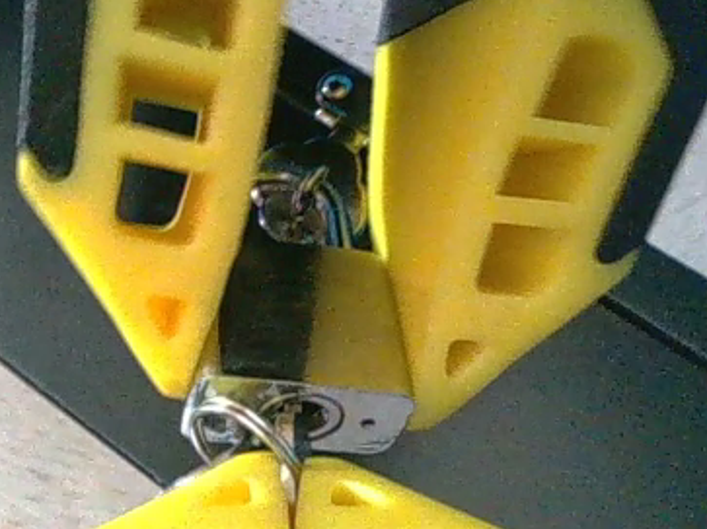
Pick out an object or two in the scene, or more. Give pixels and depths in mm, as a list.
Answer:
- padlock (320, 323): 106 mm
- key (287, 444): 99 mm

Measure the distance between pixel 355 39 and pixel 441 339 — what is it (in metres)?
0.313

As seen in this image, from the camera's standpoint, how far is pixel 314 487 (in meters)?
0.082

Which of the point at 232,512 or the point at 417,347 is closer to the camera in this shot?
the point at 232,512

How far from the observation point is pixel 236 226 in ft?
0.290

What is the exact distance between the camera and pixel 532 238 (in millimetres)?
100

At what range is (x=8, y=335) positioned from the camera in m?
0.121

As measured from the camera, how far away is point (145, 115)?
0.279 ft

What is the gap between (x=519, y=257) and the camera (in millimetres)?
102

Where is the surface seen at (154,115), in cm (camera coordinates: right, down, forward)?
(-2.3, -1.7, 8.5)

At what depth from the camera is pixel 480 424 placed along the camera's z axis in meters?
0.137

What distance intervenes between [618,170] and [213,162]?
0.048 m

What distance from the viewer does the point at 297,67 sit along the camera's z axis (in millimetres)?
157

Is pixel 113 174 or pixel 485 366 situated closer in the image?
pixel 113 174

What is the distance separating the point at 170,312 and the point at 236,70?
1.26 inches

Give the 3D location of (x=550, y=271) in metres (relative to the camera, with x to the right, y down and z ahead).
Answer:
(0.025, 0.001, 0.100)

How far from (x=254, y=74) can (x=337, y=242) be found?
57mm

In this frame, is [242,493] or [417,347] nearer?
[242,493]
